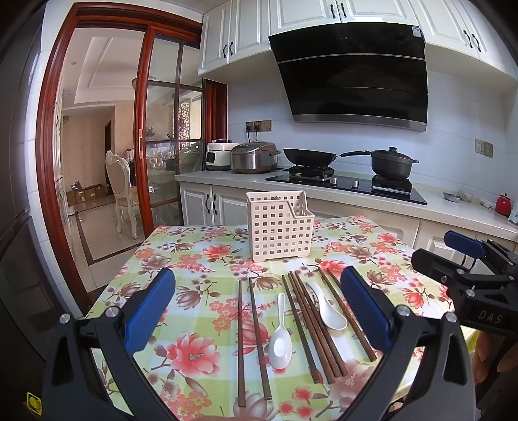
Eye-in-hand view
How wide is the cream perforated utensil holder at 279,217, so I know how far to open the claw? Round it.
6 inches
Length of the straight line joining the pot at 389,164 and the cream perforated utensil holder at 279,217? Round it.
28 inches
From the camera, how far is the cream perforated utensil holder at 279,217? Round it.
17 inches
